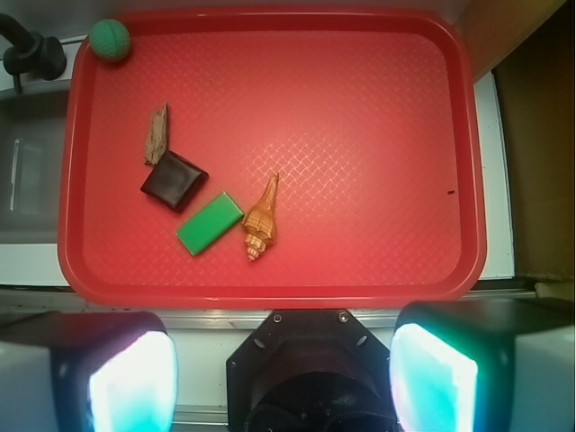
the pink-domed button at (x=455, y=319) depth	can't see any pink-domed button
red textured plastic tray (x, y)	(x=361, y=109)
the black rounded square block depth from viewpoint	11 inches
